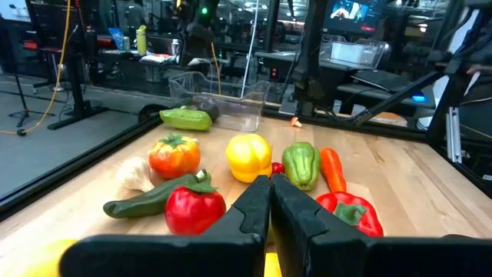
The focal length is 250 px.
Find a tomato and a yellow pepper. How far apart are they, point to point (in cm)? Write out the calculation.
Tomato: at (174, 152), depth: about 39.2 cm
Yellow pepper: at (248, 151), depth: about 40.8 cm
Offset in the image plane: about 11.6 cm
Depth offset = 40.8 - 39.2 = 1.6 cm
Distance = sqrt(offset in the image plane^2 + depth offset^2) = sqrt(11.6^2 + 1.6^2) = 11.7 cm
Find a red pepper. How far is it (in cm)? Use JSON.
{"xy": [347, 206], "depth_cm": 26.8}
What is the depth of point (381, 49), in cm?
118.0
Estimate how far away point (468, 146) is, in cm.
68.9
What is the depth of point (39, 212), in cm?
31.9
